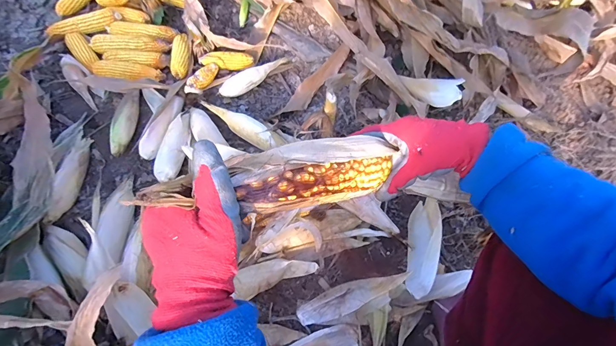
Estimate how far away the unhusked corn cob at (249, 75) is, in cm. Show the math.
Endpoints: (220, 95), (288, 58)
Actual size ≈ 23.6 cm
Size in the image = √((288 − 220)² + (95 − 58)²) = 77 px
Focal length ≈ 330 px
Depth = focal length × actual size / size in the image = 330 × 23.6 / 77 = 101.1 cm
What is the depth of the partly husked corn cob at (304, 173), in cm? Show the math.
Endpoints: (232, 185), (407, 158)
Actual size ≈ 17.6 cm
Size in the image = √((407 − 232)² + (185 − 158)²) = 177 px
Depth = focal length × actual size / size in the image = 330 × 17.6 / 177 = 32.8 cm
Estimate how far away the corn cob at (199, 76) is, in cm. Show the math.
Endpoints: (186, 93), (217, 65)
Actual size ≈ 12.7 cm
Size in the image = √((217 − 186)² + (93 − 65)²) = 42 px
Depth = focal length × actual size / size in the image = 330 × 12.7 / 42 = 99.8 cm
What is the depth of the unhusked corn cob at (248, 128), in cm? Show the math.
Endpoints: (203, 101), (276, 147)
Actual size ≈ 23.5 cm
Size in the image = √((276 − 203)² + (147 − 101)²) = 86 px
Depth = focal length × actual size / size in the image = 330 × 23.5 / 86 = 90.2 cm
